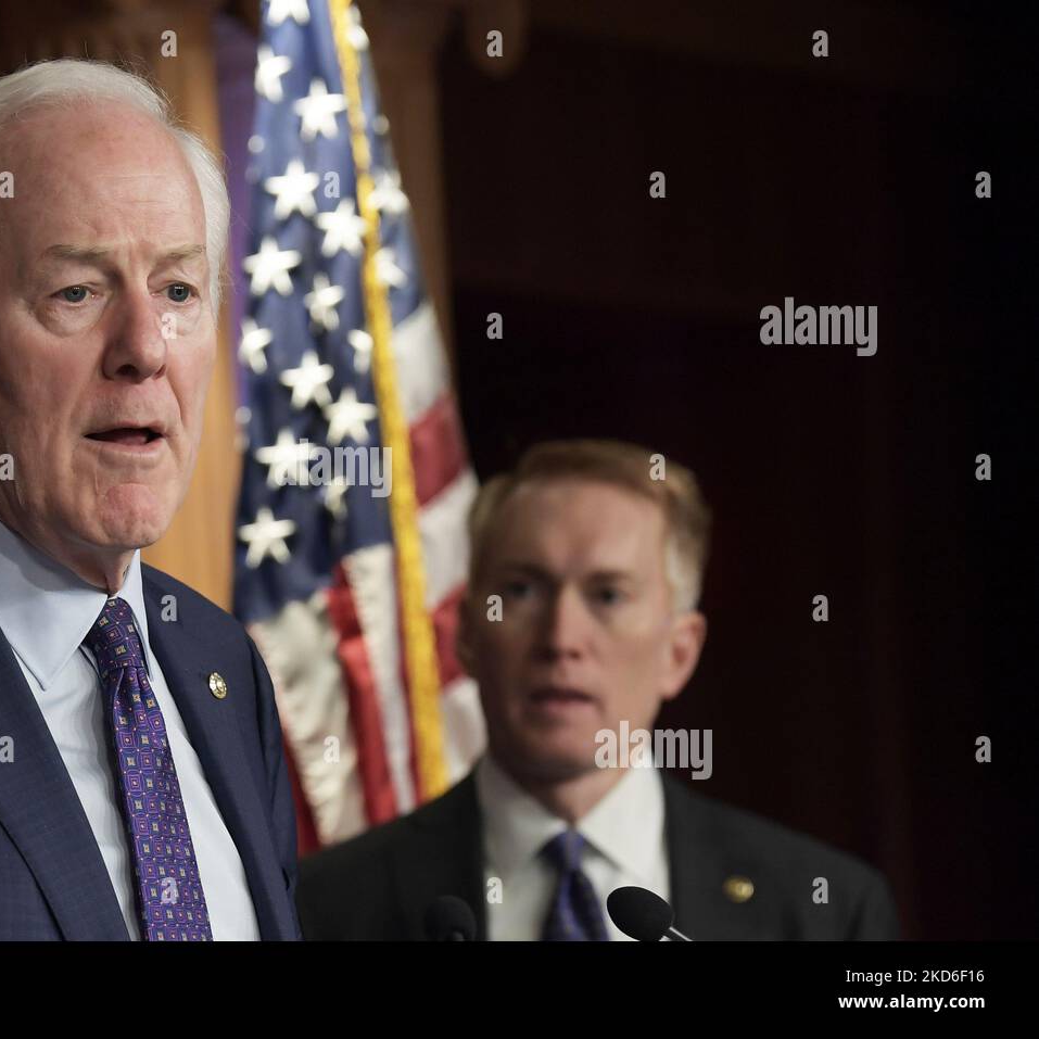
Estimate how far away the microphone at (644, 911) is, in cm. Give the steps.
Opposite edges: (607, 898), (692, 939)
Actual size across the view: about 11.2 cm
Size in the image = sqrt((692 - 607)^2 + (939 - 898)^2) = 94 px
Focal length: about 1710 px
Depth = focal length * actual size / size in the image = 1710 * 11.2 / 94 = 203.7 cm
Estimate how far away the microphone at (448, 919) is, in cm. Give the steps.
Opposite edges: (425, 920), (475, 920)
Actual size across the view: about 6.3 cm
Size in the image = 475 - 425 = 50 px
Depth = focal length * actual size / size in the image = 1710 * 6.3 / 50 = 215.5 cm
